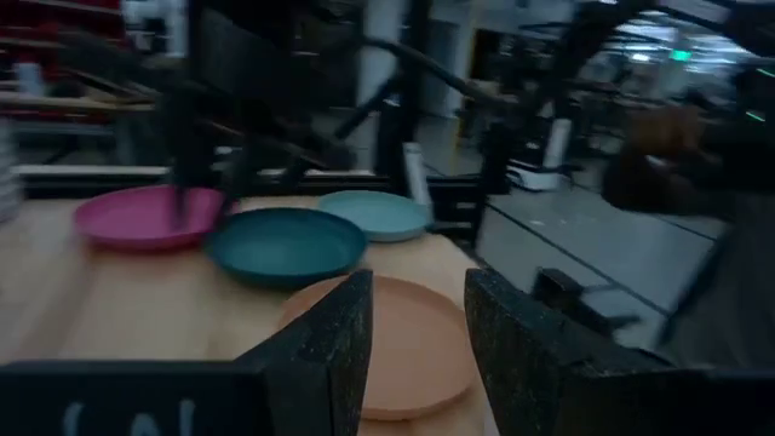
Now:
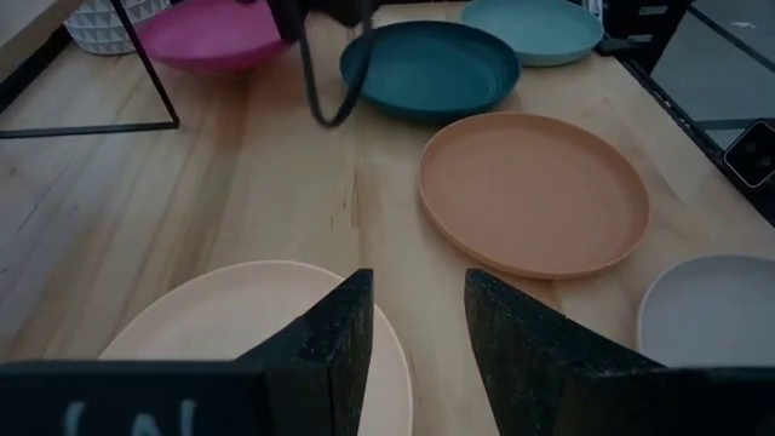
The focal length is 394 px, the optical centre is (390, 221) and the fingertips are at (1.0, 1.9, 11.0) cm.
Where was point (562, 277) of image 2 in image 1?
[420, 414]
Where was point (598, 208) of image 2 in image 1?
[443, 349]
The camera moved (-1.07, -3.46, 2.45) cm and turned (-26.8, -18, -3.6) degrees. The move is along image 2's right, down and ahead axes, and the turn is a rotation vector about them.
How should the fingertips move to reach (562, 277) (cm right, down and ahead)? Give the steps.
In image 1: (420, 414)
Lens distortion: small
Corrected for the turn = (420, 414) rotated by (26.8, 18, 3.6) degrees = (537, 226)
Parallax in y = 226 - 277 = -51 px
Pixels from centre = 226 - 221 = 5 px
Depth = (focal length × move down - pixels from centre × move ahead) / parallax = (394 × (-3.46) - 5 × 2.45) / (-51) = (-1363.24 - 12.25) / (-51) = -1375.49 / (-51) = 27.0 cm
Right of the camera = (x - centre x) × depth / focal length = (562 - 390) × 27.0 / 394 = 11.8 cm
Down from the camera = (y - centre y) × depth / focal length = (277 - 221) × 27.0 / 394 = 3.8 cm
From the fingertips = (right, down, depth) - fingertips = (11.8, 3.8, 27.0) - (1.0, 1.9, 11.0) = (10.8, 1.9, 16.0) cm
Between the fingers? no
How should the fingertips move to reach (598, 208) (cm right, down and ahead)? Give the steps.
In image 1: (443, 349)
Lens distortion: small
Corrected for the turn = (443, 349) rotated by (26.8, 18, 3.6) degrees = (573, 169)
Parallax in y = 169 - 208 = -39 px
Pixels from centre = 169 - 221 = -52 px
Depth = (focal length × move down - pixels from centre × move ahead) / parallax = (394 × (-3.46) - (-52) × 2.45) / (-39) = (-1363.24 - (-127.4)) / (-39) = -1235.84 / (-39) = 31.7 cm
Right of the camera ≈ 16.9 cm
Down from the camera ≈ -1.0 cm
From the fingertips = (right, down, depth) - fingertips = (16.9, -1.0, 31.7) - (1.0, 1.9, 11.0) = (15.9, -2.9, 20.7) cm
Between the fingers? no
